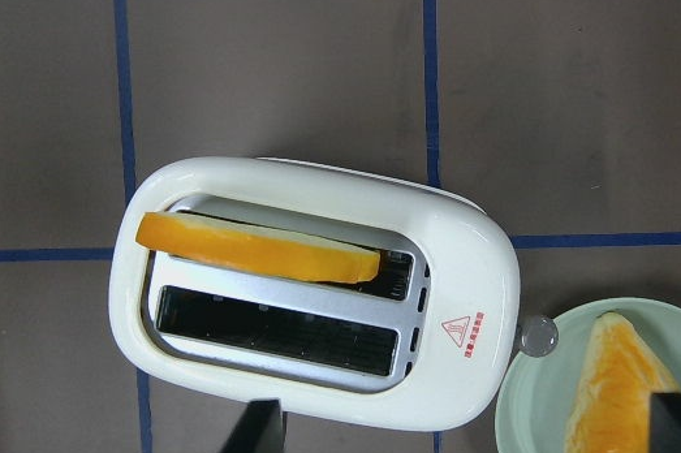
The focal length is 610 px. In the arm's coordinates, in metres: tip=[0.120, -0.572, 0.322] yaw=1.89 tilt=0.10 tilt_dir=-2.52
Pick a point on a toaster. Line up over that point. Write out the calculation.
Toaster: at (453, 255)
Spot straight below the gripper: (449, 293)
Offset right in the picture ≈ 0.002 m
Offset up in the picture ≈ 0.020 m
Picture right, in the arm's axes = (cos(yaw), sin(yaw)) = (cos(1.89), sin(1.89)) = (-0.314, 0.949)
Picture up, in the arm's axes = (-sin(yaw), cos(yaw)) = (-0.949, -0.314)
Move = offset right * picture right + offset up * picture up = 0.002 * (-0.314, 0.949) + 0.020 * (-0.949, -0.314) = (-0.020, -0.004) m
Goal = tip + move = (0.120, -0.572) + (-0.020, -0.004) = (0.100, -0.576) m
Length of the move = sqrt((-0.020)^2 + (-0.004)^2) = 0.02040 m
Lined up before moving (within 0.02 m)? 0.02040 >= 0.02, so no
